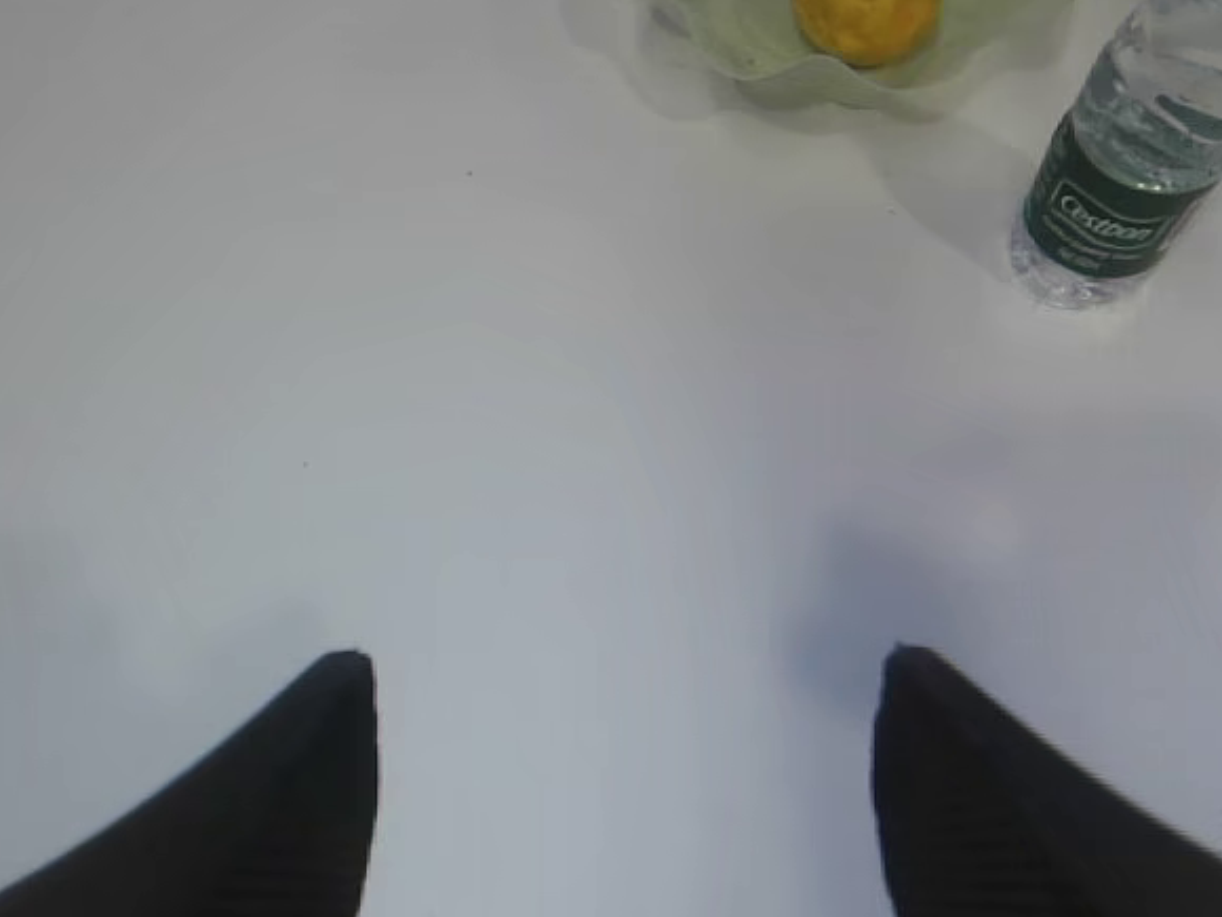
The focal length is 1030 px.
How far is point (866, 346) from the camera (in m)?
0.440
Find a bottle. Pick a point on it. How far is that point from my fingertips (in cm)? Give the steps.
Where the fingertips would meet: at (626, 723), depth ≈ 12.0 cm
Bottle: at (1176, 100), depth ≈ 34.5 cm
Ahead = object depth - fingertip depth = 34.5 - 12.0 = 22.5 cm
Right of the fingertips ≈ 18.6 cm
Down from the fingertips ≈ -14.7 cm
Straight-line distance = √(ahead² + right² + down²) = √(22.5² + 18.6² + (-14.7)²) = 32.7 cm
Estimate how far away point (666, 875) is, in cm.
35.6
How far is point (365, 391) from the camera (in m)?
0.439
